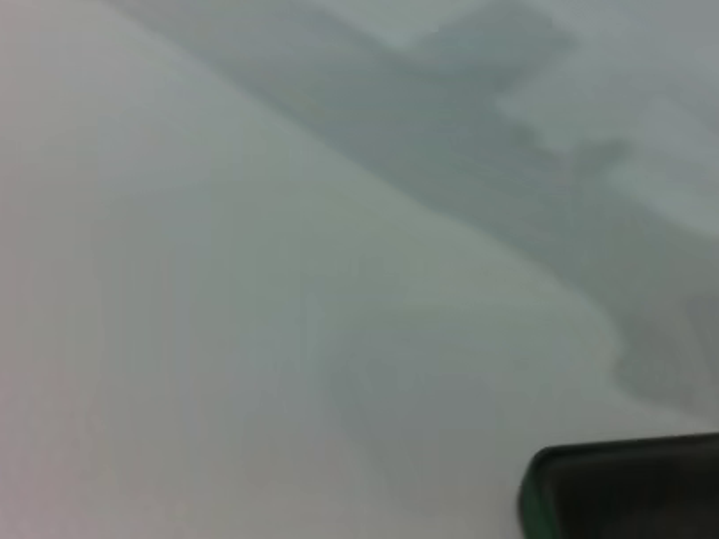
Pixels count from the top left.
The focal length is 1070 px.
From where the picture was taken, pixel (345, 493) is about 251 mm away.
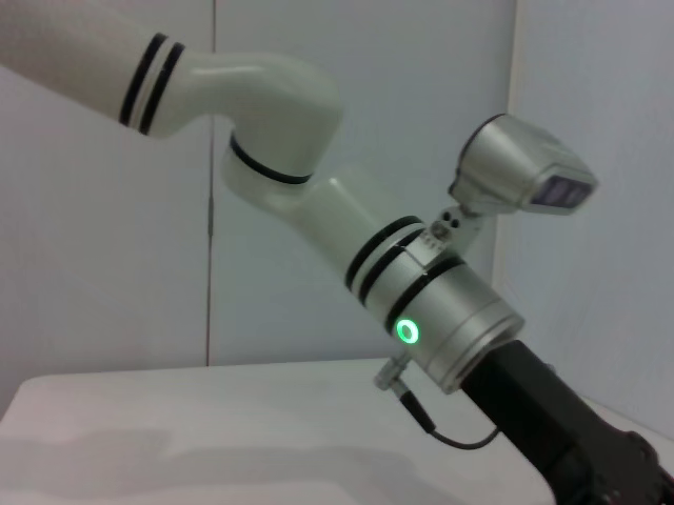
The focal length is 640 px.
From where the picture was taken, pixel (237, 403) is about 623 mm away.
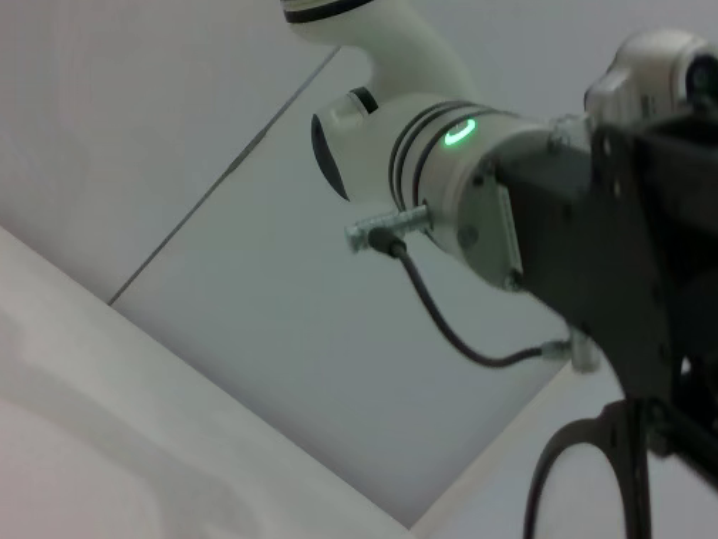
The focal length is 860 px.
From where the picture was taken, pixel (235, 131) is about 723 mm away.
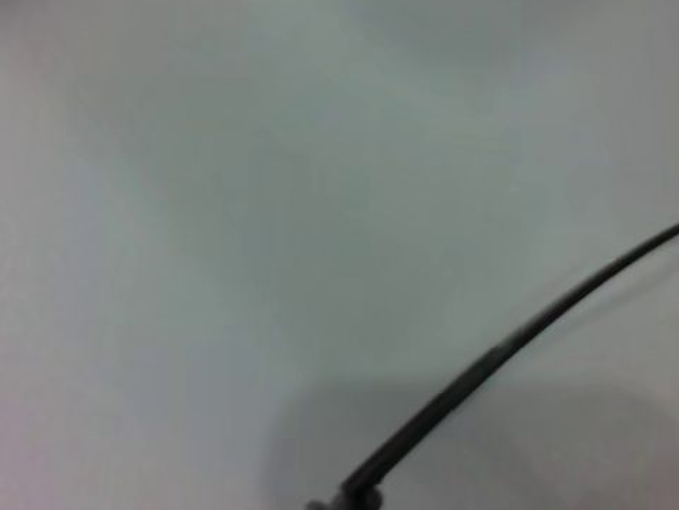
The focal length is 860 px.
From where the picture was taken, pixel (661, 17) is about 222 mm away.
